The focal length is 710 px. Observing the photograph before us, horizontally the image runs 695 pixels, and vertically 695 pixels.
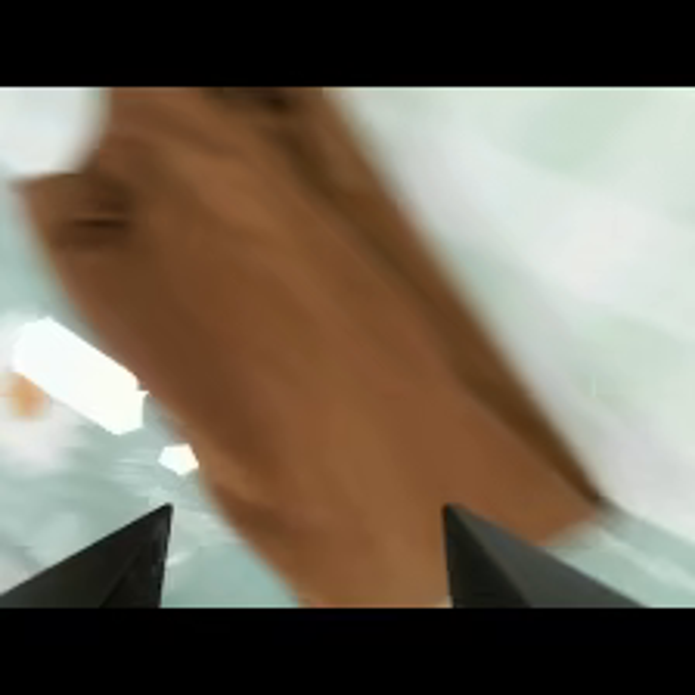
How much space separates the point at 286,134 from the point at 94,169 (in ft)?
0.44

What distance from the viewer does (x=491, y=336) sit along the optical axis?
328 millimetres

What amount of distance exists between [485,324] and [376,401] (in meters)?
0.07

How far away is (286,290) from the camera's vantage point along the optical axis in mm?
372

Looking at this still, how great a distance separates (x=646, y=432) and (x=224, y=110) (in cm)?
25.4

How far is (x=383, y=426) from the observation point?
14.43 inches

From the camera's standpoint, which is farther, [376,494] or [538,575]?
[376,494]

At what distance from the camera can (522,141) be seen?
295 mm

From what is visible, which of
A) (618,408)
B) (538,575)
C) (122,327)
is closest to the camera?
(538,575)

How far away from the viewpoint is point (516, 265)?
312 mm

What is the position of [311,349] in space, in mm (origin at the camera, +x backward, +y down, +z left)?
(-376, -20, -5)

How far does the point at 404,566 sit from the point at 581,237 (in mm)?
190

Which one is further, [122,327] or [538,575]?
[122,327]

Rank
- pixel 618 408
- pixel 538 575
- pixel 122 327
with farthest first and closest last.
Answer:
pixel 122 327 > pixel 618 408 > pixel 538 575

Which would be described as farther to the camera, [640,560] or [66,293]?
[66,293]

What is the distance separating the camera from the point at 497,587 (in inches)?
6.18

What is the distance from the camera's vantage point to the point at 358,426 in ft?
1.23

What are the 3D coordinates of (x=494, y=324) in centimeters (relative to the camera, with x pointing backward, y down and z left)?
(-32.5, -2.8, -8.8)

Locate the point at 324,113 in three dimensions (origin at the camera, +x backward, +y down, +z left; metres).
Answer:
(-0.340, -0.131, -0.011)

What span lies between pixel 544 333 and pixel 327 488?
14.8 cm

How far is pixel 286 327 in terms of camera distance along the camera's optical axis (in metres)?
0.38

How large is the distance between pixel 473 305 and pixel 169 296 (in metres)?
0.18

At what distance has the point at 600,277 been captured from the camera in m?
0.29
